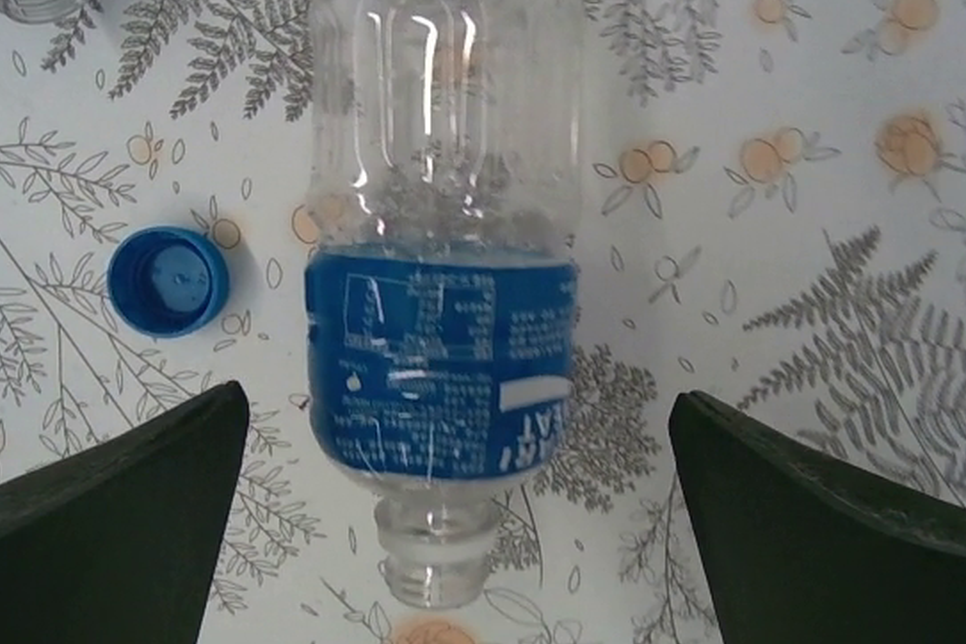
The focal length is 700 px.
estimated width of the blue cap at pixel (168, 276) (meters): 0.032
